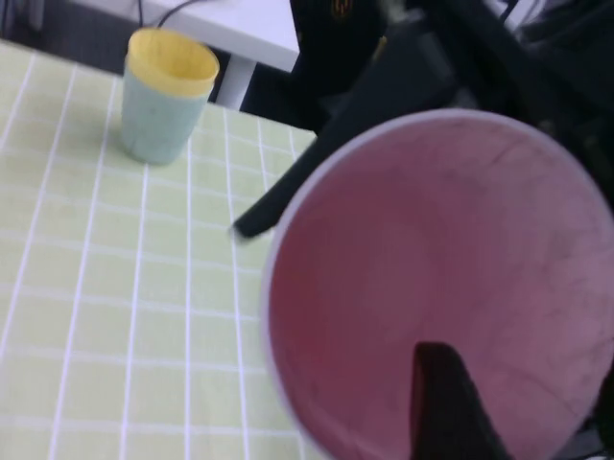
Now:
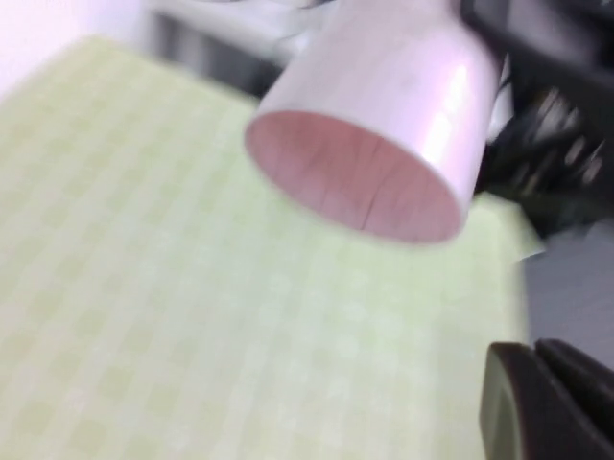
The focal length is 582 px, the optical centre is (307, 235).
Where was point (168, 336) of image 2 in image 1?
out of view
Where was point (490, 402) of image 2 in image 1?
on the gripper
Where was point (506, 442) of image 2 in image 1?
on the gripper
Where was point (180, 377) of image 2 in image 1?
out of view
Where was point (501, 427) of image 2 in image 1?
on the gripper
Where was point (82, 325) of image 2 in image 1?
out of view
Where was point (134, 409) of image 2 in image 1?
out of view
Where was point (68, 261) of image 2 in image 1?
out of view
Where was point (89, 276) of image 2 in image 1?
out of view
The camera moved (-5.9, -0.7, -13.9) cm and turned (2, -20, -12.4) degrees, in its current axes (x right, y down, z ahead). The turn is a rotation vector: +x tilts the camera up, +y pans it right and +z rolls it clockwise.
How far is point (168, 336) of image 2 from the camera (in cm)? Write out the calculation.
Same point in image 1: out of view, so can't triangulate
Depth by eye ≈ 42.6 cm
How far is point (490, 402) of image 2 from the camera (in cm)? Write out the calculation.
Same point in image 1: it moves with the camera, so can't triangulate
Depth by eye ≈ 11.2 cm
